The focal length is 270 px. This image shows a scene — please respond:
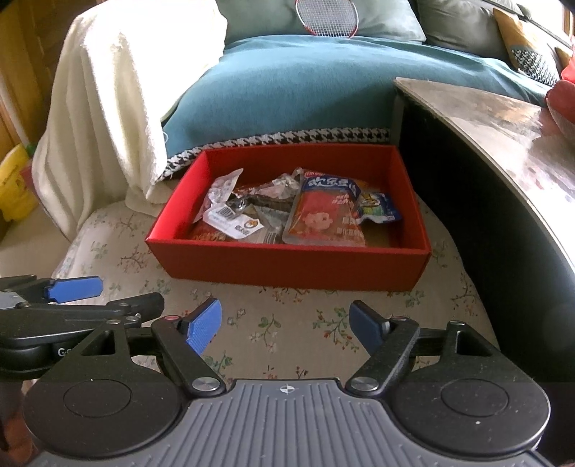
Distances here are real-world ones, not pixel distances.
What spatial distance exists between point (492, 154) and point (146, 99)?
1.333 feet

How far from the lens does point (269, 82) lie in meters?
0.334

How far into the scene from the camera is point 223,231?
263mm

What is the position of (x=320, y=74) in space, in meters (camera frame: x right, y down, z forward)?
(0.049, -0.245, 0.336)

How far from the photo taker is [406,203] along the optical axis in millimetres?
275

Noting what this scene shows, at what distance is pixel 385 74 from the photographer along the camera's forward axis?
1.095ft

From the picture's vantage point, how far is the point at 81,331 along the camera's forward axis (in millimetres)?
86

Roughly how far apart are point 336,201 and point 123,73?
337mm

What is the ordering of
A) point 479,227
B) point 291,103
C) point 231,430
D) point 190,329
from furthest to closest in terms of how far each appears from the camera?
point 291,103, point 479,227, point 190,329, point 231,430

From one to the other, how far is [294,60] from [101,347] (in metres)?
0.467

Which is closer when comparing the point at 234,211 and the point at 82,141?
the point at 234,211

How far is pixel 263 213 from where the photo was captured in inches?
11.87

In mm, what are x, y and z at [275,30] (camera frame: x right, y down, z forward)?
(-34, -643, 628)

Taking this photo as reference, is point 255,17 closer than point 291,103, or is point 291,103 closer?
point 291,103

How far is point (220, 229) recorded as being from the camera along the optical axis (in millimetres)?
267

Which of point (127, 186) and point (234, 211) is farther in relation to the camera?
point (127, 186)

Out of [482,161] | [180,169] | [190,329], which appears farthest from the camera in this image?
[180,169]

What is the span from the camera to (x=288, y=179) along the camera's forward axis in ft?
1.131

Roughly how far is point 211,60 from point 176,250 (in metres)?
0.444

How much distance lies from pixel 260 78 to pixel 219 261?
10.56 inches

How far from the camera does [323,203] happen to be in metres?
0.287

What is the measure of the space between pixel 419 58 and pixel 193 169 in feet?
1.645

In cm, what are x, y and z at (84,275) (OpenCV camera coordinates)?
(-30.5, 5.0, 31.8)
